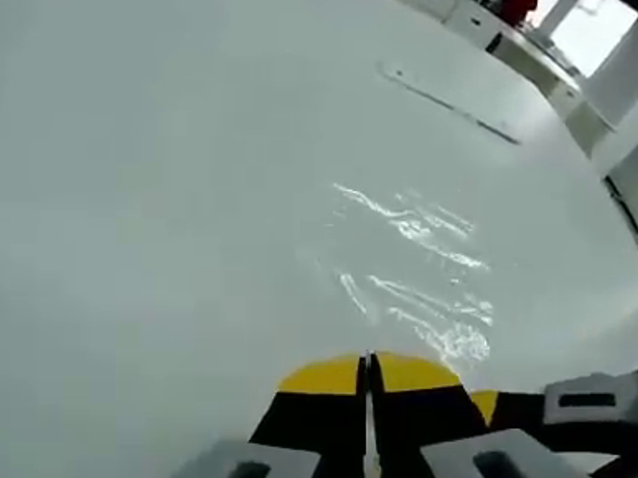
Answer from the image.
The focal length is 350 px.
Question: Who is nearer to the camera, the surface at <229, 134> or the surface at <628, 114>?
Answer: The surface at <229, 134>.

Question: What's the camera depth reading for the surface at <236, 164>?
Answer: 254 mm.

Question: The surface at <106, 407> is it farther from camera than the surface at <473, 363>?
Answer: No.

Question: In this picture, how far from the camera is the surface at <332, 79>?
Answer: 383 mm.

